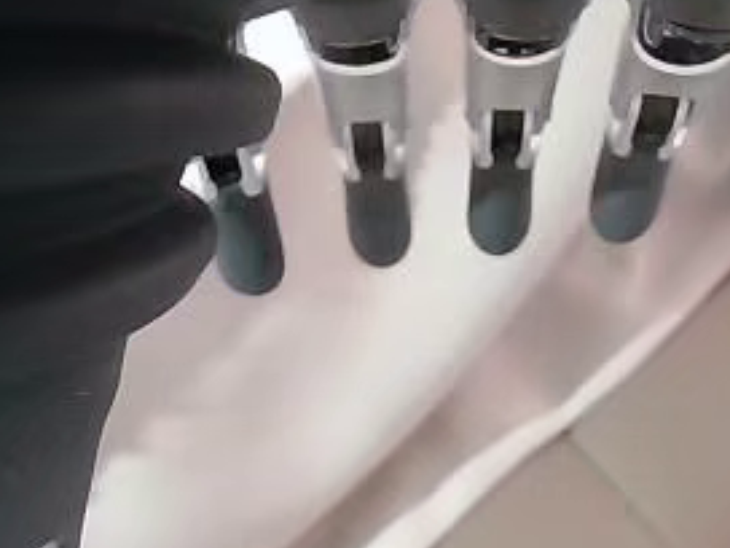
please estimate depth for point (530,65)
Use inches. No need to be exact. Answer in JSON.
=> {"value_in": 6}
Is point (122,116) less than 5.4 in away from where the picture was taken? Answer in JSON.
=> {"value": true}
What's the length of the vector from point (701,428) to point (309,423), in inches? No need to be exact. Answer in JSON.
=> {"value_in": 7}
farther from camera: point (701,428) than point (309,423)? Answer in JSON.
=> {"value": true}
Quick one: depth of point (245,345), in inches? No need to be exact. Answer in JSON.
=> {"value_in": 10}
How much distance lies between point (245,345) and point (530,65), point to point, in inches? No need to be exact. Answer in JSON.
=> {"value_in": 5}
